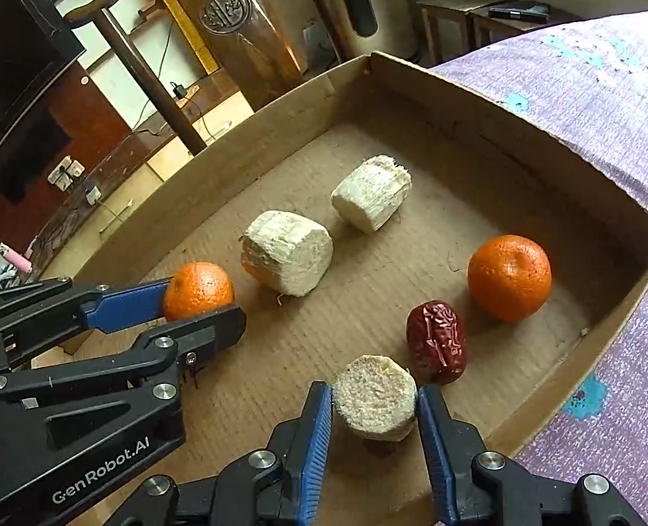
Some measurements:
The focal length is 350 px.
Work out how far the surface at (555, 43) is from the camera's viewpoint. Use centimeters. Estimated at 22.3 cm.
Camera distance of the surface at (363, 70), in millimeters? The depth is 202 mm.
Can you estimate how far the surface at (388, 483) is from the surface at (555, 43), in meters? approx 0.356 m
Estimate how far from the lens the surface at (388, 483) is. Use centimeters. Roughly 11.1 cm.
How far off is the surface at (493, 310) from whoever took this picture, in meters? Roughly 0.118 m.
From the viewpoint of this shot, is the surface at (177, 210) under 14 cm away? Nope
